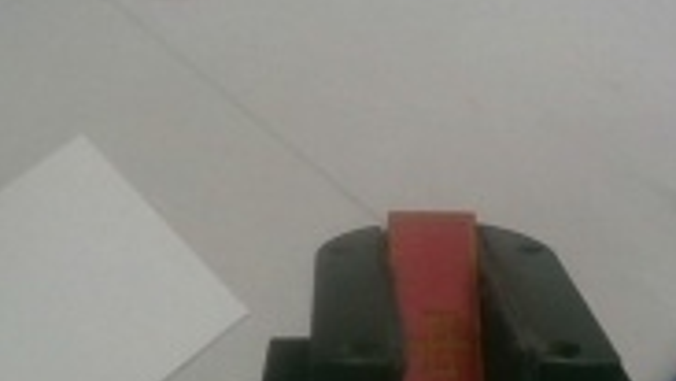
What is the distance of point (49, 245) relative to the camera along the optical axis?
26.3 centimetres

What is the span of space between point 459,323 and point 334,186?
0.164 m

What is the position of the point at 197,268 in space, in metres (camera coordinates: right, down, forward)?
(-0.043, 0.024, 0.246)

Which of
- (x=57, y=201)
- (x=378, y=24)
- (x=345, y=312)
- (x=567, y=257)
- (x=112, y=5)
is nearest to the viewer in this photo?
(x=345, y=312)

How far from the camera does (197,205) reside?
0.262 m

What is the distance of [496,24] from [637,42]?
4.8 centimetres

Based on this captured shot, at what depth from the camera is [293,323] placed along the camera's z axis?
8.96 inches

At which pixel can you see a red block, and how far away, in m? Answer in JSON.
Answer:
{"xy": [437, 353], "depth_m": 0.092}

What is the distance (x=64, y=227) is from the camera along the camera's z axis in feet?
0.876

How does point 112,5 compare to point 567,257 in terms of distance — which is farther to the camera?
point 112,5

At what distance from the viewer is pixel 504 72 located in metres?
0.274

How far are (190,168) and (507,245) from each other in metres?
0.186

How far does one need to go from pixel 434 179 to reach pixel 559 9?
3.38 inches

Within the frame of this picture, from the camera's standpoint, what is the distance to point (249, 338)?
0.228m

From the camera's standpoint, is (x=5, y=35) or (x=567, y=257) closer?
(x=567, y=257)

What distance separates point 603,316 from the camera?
211 millimetres

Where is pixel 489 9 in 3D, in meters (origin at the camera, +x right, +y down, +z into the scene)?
(0.055, -0.065, 0.294)

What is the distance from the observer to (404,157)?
0.848 ft
